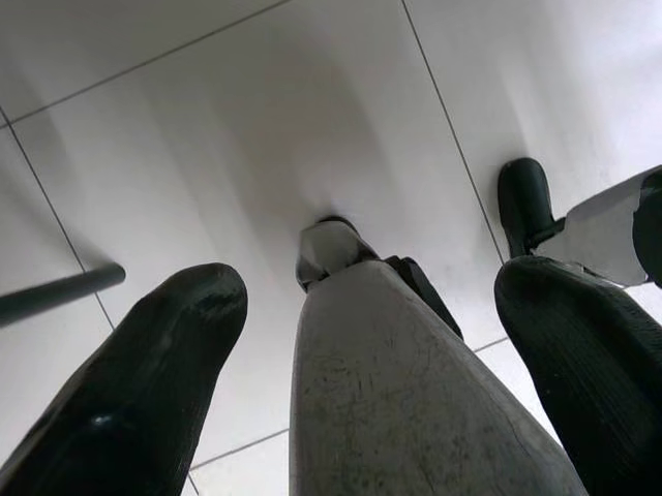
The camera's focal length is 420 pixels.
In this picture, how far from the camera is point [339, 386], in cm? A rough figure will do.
approx. 11 cm
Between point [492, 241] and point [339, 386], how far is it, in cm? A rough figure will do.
approx. 53 cm
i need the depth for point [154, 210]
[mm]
approx. 575 mm
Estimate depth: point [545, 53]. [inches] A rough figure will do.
approx. 22 in
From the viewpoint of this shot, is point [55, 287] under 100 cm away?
yes
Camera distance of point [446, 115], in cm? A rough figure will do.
approx. 57 cm
